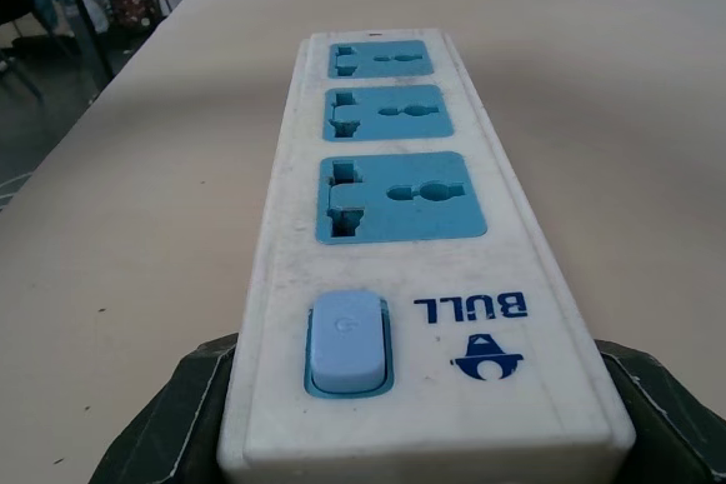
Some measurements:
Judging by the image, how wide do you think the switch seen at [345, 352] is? 10 mm
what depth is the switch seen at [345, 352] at 69 mm
